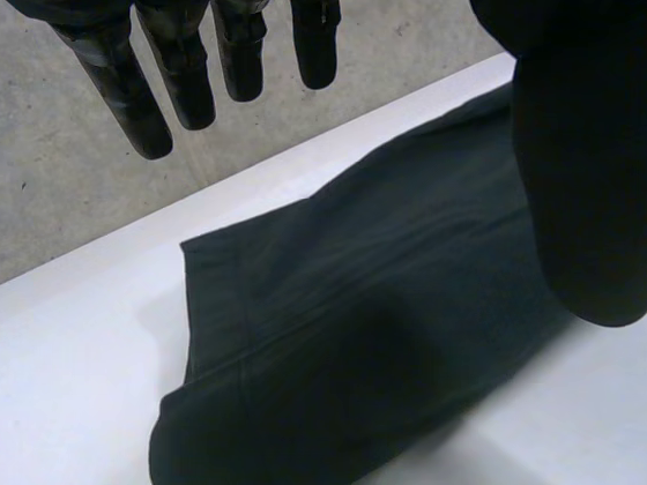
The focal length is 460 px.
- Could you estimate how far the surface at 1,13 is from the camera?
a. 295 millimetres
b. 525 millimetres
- b
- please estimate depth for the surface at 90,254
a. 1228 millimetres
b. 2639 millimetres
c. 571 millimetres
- c
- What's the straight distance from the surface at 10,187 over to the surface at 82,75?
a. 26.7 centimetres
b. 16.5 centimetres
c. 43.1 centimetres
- b
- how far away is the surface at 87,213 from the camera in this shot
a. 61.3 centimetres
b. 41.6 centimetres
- a
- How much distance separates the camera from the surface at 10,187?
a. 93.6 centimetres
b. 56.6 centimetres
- b
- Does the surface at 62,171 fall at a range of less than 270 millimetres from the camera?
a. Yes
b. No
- b
